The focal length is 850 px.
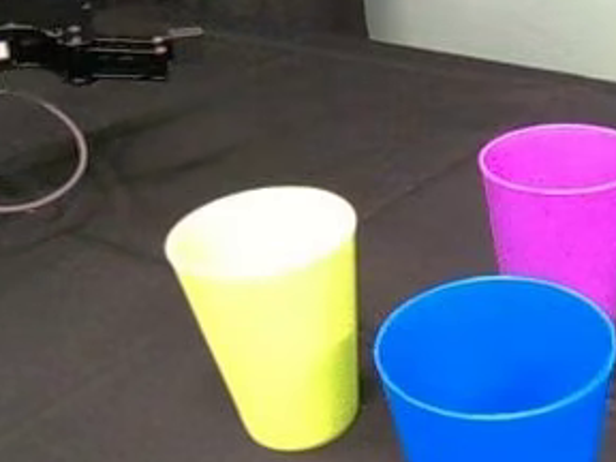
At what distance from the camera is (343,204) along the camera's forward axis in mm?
297

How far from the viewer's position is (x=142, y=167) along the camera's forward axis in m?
0.575

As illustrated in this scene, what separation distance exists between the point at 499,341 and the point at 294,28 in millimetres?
630

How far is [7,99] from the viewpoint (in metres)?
0.739

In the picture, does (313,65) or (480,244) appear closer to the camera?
(480,244)

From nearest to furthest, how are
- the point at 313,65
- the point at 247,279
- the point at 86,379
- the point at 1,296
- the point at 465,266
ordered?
the point at 247,279 → the point at 86,379 → the point at 465,266 → the point at 1,296 → the point at 313,65

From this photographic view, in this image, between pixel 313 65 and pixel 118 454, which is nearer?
pixel 118 454

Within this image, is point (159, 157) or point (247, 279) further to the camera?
point (159, 157)

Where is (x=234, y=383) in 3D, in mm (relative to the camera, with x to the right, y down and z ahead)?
(-25, 54, 300)

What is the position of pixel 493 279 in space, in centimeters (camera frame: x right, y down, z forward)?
(5.4, 1.4, 24.2)

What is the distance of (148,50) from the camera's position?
19.14 inches

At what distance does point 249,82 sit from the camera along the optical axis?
0.710 m

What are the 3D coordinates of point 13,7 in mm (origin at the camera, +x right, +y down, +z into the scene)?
(-153, -116, 491)

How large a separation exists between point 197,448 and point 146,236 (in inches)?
7.47

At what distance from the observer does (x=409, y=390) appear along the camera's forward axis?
241 millimetres

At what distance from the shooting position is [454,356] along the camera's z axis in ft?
0.825

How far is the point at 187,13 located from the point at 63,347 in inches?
23.74

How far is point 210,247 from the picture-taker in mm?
307

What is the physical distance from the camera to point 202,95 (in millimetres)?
691

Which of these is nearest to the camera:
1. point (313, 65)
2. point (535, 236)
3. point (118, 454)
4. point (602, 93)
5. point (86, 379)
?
point (535, 236)

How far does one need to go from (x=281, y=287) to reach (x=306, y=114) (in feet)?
1.235

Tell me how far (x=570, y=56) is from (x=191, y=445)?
74.3cm

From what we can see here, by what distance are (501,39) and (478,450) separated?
0.863m
